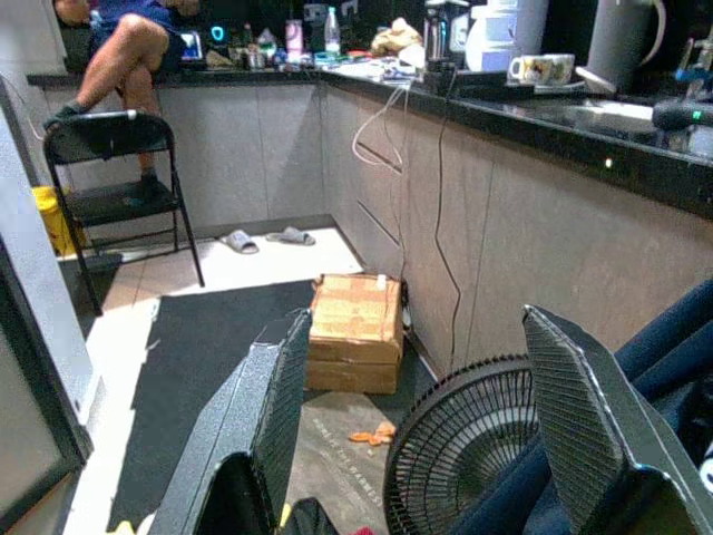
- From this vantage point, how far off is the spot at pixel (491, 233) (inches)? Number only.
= 38.5
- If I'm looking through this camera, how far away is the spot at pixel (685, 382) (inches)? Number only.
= 8.0
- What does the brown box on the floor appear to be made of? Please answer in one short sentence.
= The box appears to be made of cardboard.
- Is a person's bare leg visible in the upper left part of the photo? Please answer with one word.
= Yes
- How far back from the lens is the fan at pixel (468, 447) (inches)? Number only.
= 22.1
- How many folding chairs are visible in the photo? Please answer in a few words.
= One folding chair.
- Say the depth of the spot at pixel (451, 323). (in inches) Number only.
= 47.9
